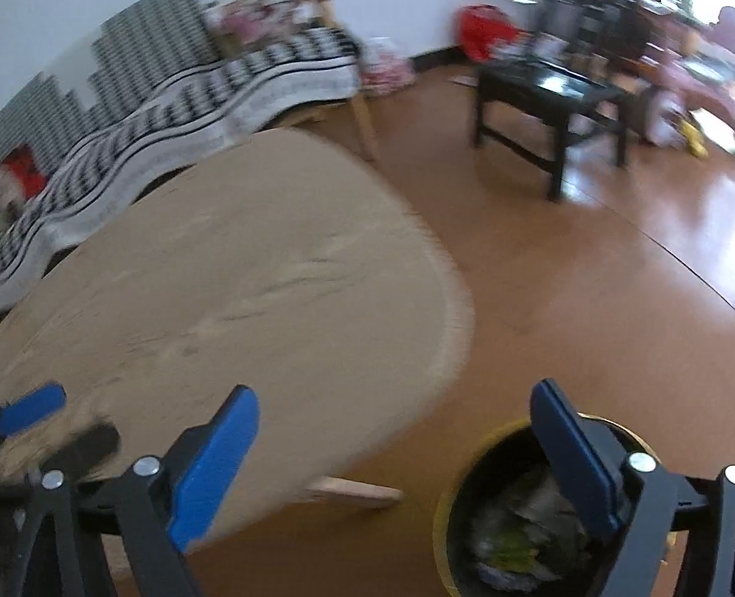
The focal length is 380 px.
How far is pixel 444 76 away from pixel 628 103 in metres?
1.166

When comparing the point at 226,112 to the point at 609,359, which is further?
the point at 226,112

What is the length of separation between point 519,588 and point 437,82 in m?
1.960

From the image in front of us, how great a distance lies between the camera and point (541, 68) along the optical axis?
90.6 cm

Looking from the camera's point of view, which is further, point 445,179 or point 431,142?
point 431,142

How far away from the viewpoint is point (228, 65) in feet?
2.974

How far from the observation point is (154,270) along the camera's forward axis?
0.367m

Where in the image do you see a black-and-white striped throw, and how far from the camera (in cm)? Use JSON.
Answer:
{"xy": [199, 91], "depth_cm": 85.1}

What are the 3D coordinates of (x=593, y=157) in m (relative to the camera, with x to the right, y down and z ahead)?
(0.720, -0.455, 0.979)

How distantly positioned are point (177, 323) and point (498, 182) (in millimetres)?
960

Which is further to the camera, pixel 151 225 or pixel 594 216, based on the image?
pixel 594 216

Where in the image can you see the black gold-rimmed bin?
[457, 557]

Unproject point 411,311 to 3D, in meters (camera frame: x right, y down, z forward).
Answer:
(0.029, 0.009, 0.243)

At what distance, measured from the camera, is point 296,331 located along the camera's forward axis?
10.18 inches

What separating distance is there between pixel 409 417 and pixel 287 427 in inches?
2.89

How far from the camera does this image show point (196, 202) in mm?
438

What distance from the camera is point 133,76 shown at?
1.058 metres

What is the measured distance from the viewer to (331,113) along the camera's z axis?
1.619 m

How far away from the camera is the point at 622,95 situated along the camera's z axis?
2.367 feet

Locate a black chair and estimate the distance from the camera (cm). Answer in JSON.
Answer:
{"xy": [553, 96], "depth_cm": 74.3}

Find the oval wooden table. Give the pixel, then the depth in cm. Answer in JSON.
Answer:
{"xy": [248, 309], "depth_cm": 28.5}
